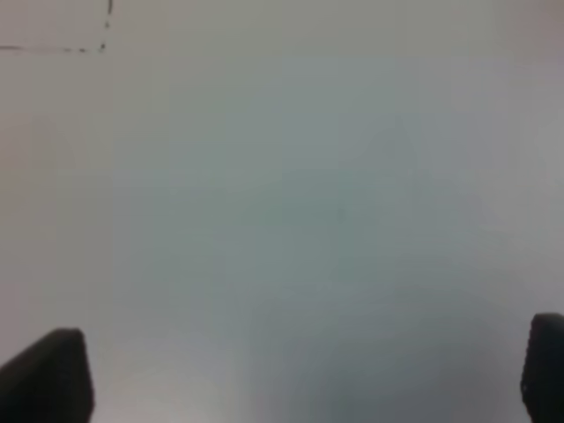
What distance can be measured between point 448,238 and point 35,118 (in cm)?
32.8

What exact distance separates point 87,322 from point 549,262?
32.8 centimetres

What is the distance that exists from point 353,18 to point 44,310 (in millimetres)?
338

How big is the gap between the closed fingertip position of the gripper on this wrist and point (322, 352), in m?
0.252

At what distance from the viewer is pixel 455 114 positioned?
17.17 inches

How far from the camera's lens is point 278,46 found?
45.3 centimetres

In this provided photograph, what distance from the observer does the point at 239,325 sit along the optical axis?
0.367m

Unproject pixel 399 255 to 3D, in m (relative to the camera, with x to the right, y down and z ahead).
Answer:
(0.084, 0.031, 0.391)

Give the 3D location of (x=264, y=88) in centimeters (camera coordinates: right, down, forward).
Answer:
(-1.6, -10.1, 43.8)

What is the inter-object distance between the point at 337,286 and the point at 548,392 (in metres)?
0.271

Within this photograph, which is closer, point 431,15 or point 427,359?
point 427,359

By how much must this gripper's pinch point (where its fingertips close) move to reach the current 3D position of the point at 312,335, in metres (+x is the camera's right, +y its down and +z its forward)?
(0.017, 0.054, 0.247)

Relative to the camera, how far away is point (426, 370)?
36.1cm

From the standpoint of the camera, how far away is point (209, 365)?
0.357 meters

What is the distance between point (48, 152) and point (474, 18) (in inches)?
14.57

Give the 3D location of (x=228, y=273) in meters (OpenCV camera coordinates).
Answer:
(-0.039, 0.044, 0.381)

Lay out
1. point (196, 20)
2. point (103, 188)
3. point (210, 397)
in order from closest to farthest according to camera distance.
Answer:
point (210, 397), point (103, 188), point (196, 20)

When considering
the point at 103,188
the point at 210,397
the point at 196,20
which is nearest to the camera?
the point at 210,397

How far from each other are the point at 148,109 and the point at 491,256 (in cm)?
28.3

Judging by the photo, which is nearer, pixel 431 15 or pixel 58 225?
pixel 58 225

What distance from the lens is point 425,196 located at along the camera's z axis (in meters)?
0.409

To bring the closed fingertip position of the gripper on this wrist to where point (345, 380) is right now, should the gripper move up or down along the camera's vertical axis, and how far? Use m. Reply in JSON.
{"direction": "down", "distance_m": 0.081}

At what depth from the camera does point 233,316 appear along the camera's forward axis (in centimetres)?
36.9

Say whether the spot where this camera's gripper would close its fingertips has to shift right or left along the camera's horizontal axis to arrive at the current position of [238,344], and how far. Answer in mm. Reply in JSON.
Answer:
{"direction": "left", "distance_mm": 33}

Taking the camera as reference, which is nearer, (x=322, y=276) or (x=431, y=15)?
(x=322, y=276)

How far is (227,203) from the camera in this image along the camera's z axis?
0.401 metres

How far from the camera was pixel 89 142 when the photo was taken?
0.414 metres
